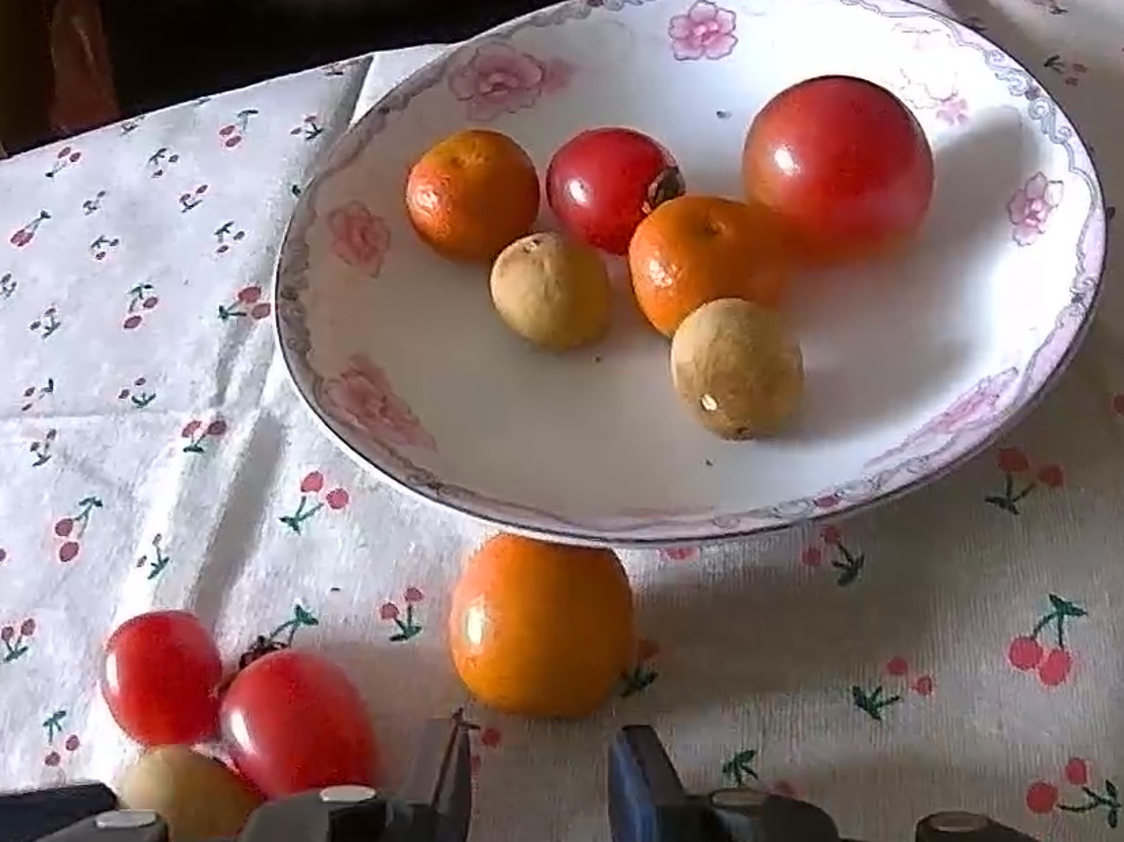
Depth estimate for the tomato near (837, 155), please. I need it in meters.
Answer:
About 0.190 m.
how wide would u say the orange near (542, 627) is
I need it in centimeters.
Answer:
About 3.2 cm.
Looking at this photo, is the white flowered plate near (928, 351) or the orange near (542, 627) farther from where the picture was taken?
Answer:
The white flowered plate.
